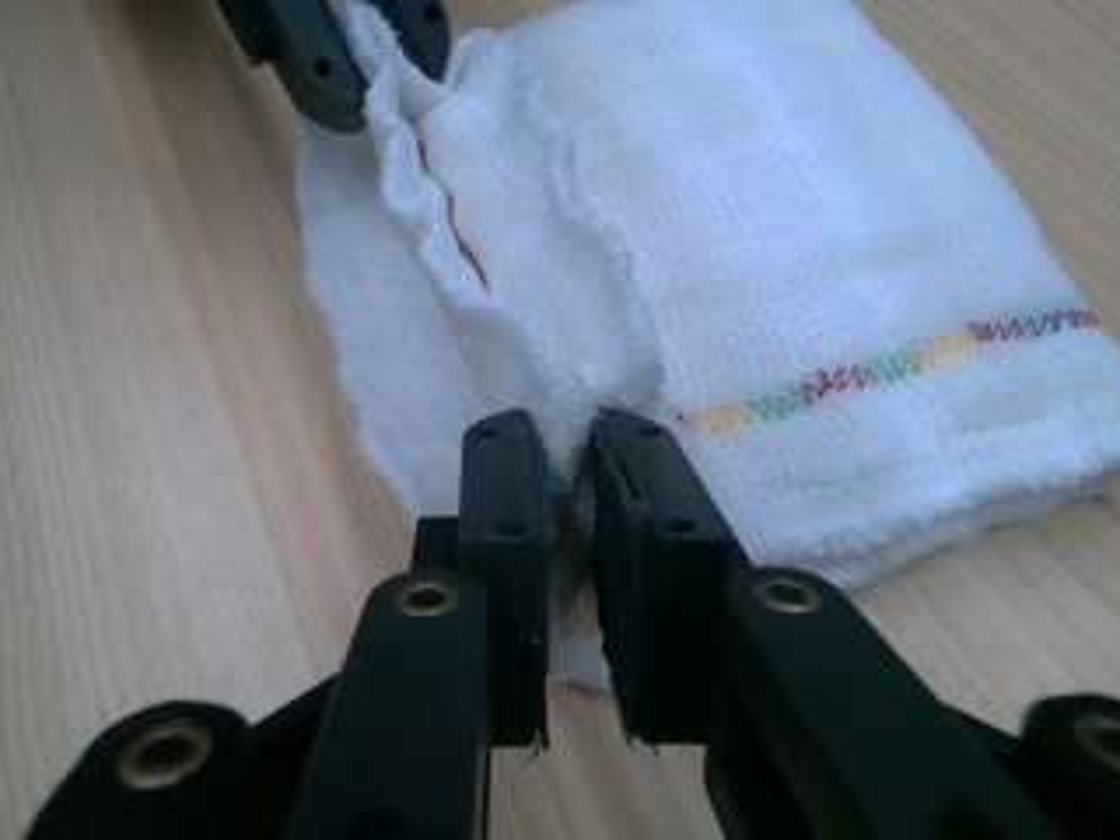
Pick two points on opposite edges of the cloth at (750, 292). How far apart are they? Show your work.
Actual size ~ 13.7 cm
Endpoints: (313, 292), (1076, 292)
Size in pixels = 1076 - 313 = 763 px
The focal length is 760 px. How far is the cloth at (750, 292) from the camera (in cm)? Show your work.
Distance from the camera = focal length * actual size / size in pixels = 760 * 13.7 / 763 = 13.6 cm
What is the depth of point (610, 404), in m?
0.105
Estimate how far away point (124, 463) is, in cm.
14.7
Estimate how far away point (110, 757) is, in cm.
5.3
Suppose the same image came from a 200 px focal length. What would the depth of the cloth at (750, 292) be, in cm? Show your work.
Distance from the camera = focal length * actual size / size in pixels = 200 * 13.7 / 763 = 3.6 cm
